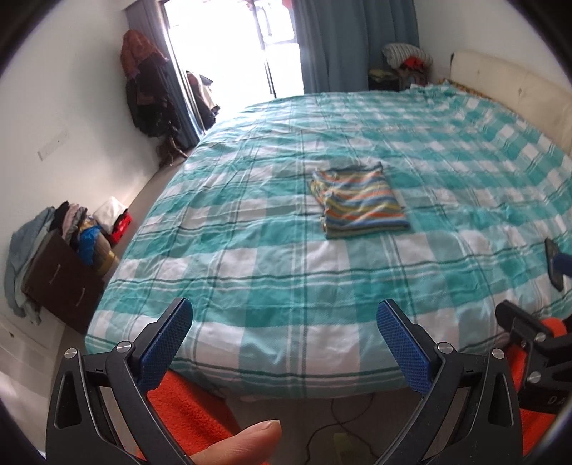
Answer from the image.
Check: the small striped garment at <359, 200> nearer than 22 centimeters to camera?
no
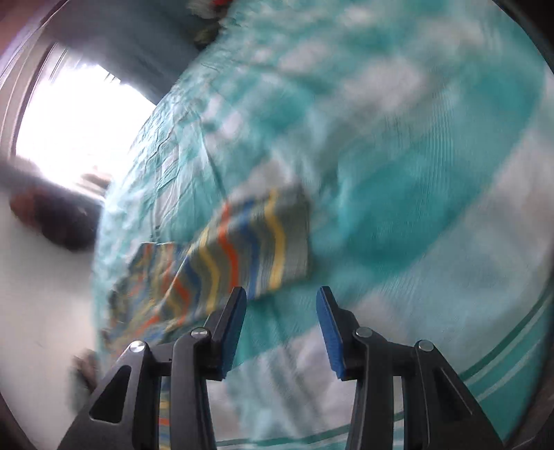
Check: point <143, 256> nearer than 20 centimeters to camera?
no
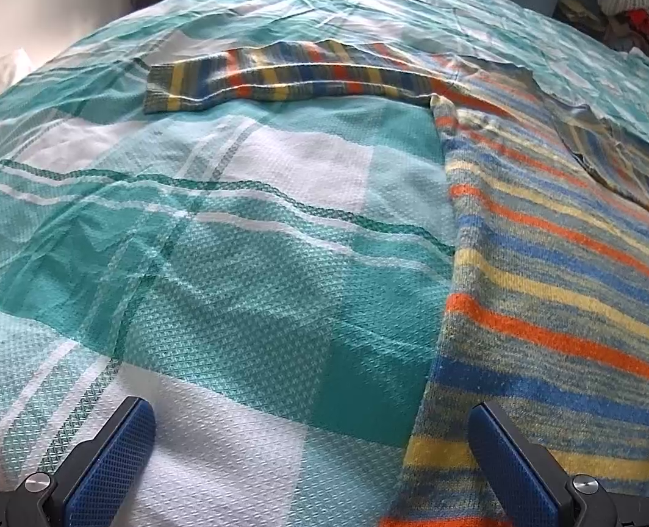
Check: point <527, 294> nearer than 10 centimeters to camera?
no
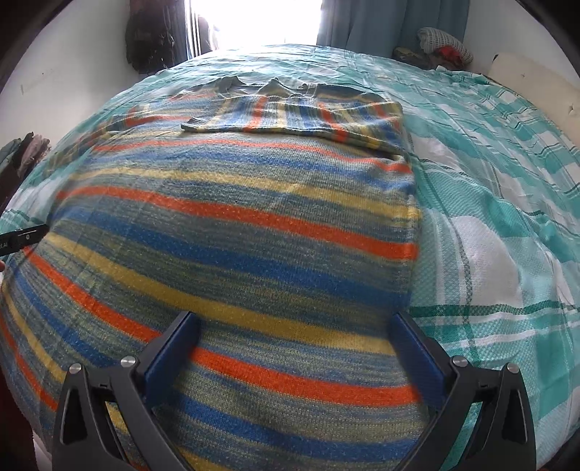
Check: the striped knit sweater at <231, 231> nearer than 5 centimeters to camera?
no
